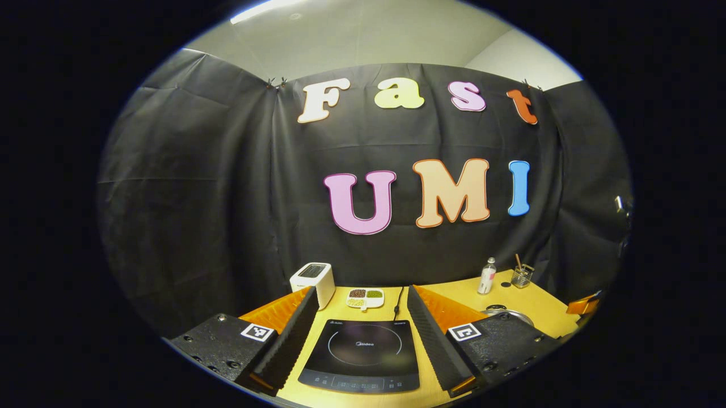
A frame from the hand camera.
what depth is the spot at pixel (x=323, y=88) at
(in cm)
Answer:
approximately 75.5cm
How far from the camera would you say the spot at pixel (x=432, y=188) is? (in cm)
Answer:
approximately 69.3cm
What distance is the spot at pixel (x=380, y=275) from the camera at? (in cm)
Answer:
approximately 78.0cm
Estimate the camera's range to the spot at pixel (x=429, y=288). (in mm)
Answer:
approximately 683mm
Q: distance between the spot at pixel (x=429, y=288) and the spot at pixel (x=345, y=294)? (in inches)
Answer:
approximately 14.6in
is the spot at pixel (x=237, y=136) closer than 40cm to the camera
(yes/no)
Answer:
no
